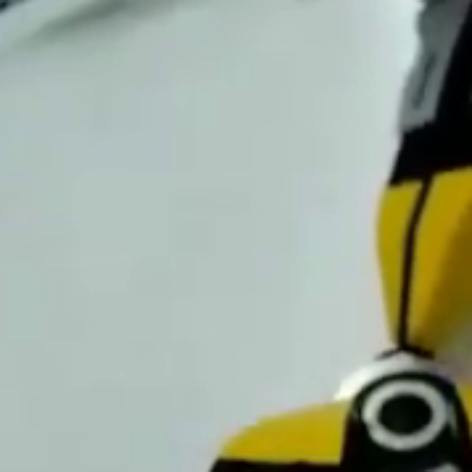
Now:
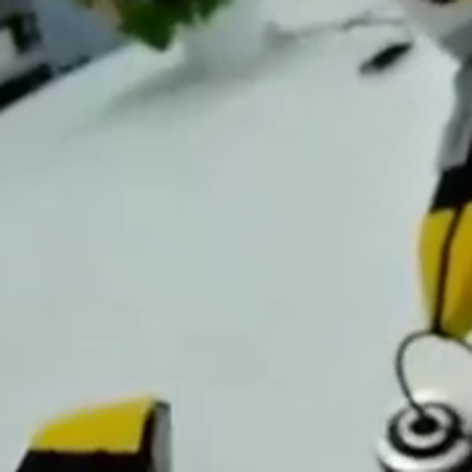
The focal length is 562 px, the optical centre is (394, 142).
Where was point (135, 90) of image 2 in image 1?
[57, 23]
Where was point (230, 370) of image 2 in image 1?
[120, 334]
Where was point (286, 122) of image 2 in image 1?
[214, 42]
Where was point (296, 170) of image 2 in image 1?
[223, 86]
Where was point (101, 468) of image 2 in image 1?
on the gripper
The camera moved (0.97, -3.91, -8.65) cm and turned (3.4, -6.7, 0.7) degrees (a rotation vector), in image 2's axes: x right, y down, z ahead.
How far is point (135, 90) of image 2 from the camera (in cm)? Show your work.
Same point in image 1: (57, 23)
Lens distortion: too large to triangulate
Depth by eye ≈ 86.9 cm
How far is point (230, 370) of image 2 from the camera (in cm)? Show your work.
Same point in image 1: (120, 334)
Lens distortion: too large to triangulate
Depth by eye ≈ 26.9 cm
